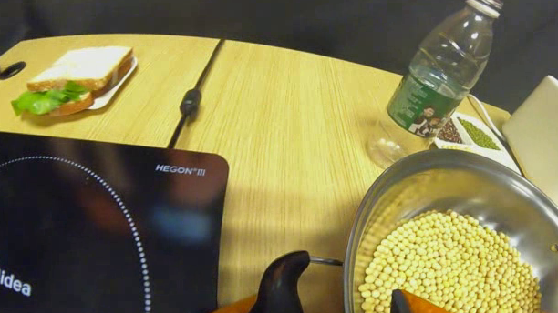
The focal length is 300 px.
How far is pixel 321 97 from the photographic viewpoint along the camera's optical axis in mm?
393

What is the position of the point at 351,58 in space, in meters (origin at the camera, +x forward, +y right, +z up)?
(0.532, 0.135, 0.221)

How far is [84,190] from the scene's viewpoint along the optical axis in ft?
0.550

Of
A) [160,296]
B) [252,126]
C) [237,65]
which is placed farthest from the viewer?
[237,65]

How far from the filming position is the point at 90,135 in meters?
0.265

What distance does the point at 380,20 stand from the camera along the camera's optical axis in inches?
17.88

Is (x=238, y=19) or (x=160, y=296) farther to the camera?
(x=238, y=19)

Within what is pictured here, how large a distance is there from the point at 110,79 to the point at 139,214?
9.07 inches

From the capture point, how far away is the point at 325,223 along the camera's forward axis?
0.786 ft

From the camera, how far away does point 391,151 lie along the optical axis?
0.298 metres

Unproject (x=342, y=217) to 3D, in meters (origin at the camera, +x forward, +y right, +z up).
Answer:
(0.247, 0.055, -0.062)

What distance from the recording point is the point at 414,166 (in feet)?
0.656

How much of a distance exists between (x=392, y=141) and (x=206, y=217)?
214mm

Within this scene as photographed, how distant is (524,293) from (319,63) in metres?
0.483

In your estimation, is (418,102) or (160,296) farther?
(418,102)

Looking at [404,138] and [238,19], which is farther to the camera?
[238,19]

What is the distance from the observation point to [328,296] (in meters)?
0.190

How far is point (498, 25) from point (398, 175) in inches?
20.45

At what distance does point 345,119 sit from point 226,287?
0.271 m

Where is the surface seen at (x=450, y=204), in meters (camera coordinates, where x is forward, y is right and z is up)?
(0.235, 0.160, -0.050)

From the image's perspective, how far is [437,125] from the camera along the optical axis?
26.4cm

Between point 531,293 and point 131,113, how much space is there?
47.5 cm

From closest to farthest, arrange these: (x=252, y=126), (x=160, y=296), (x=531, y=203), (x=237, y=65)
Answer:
(x=160, y=296) → (x=531, y=203) → (x=252, y=126) → (x=237, y=65)
